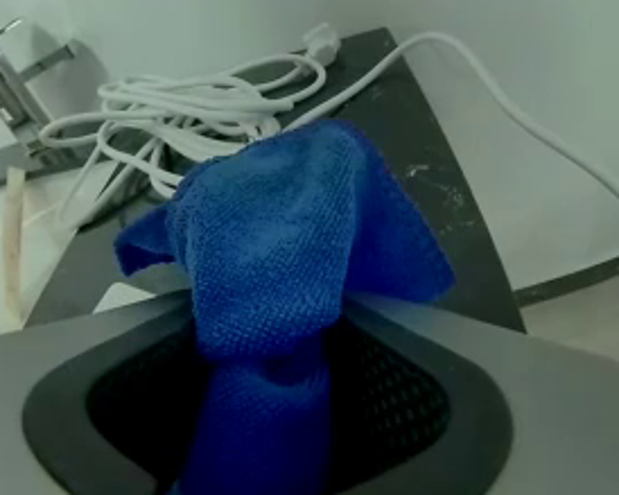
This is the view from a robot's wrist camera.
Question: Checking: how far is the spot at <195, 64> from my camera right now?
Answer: Approx. 14.6 inches.

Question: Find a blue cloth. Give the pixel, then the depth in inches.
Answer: <276, 242>, 3.7 inches

